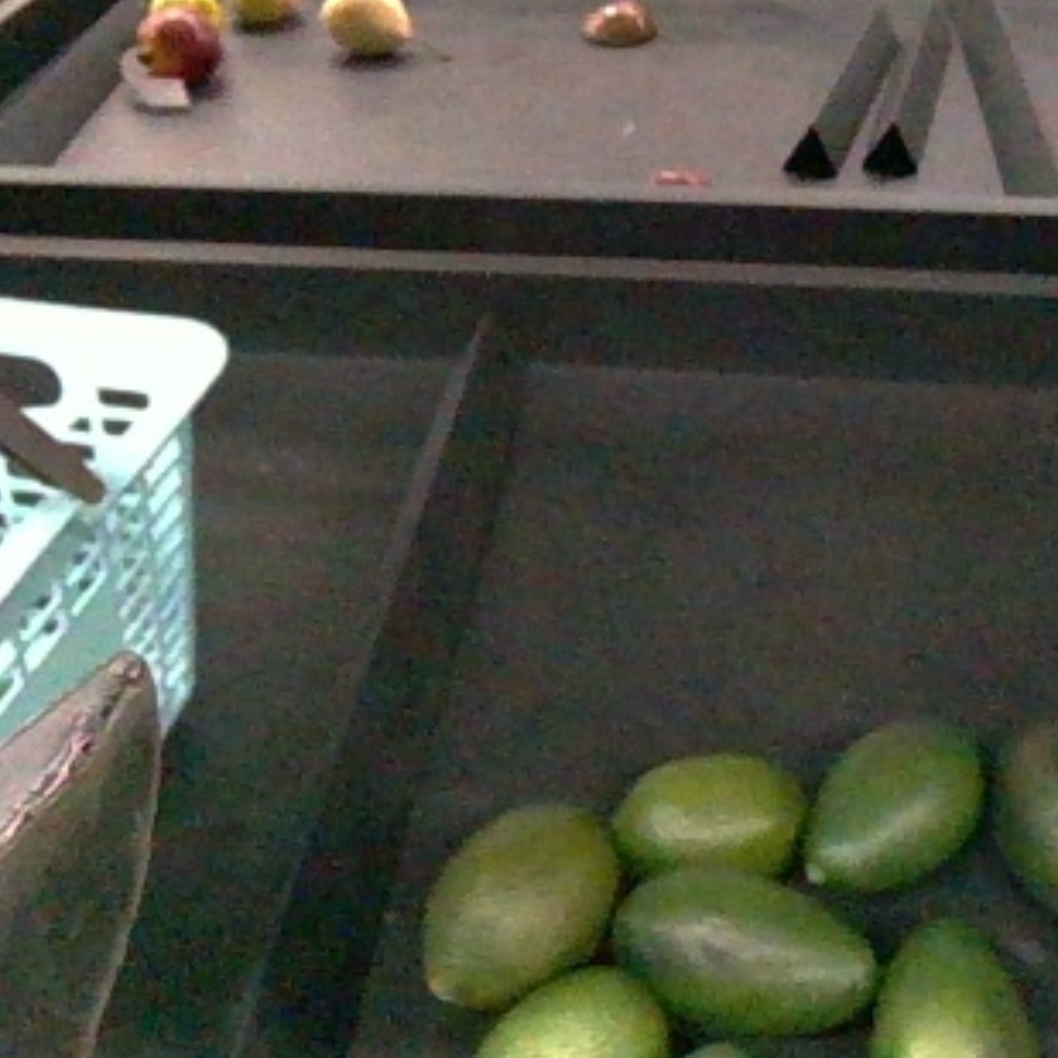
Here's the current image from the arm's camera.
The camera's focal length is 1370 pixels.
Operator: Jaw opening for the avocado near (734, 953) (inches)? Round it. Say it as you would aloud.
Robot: two inches
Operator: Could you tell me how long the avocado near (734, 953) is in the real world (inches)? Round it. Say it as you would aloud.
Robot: four inches
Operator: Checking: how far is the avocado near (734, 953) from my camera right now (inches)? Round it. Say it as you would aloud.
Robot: twenty inches
